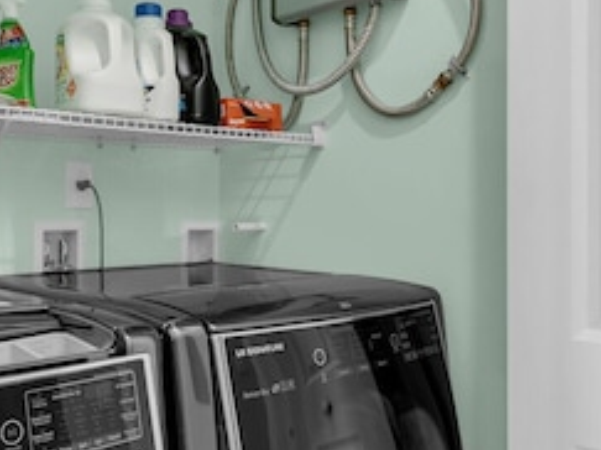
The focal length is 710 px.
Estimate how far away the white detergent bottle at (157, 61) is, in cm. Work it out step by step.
Edge pixels: (148, 1), (165, 120)
Physical size ≈ 29.9 cm
Size in pixels = √((165 - 148)² + (120 - 1)²) = 120 px
Depth = focal length × physical size / size in pixels = 710 × 29.9 / 120 = 176.9 cm
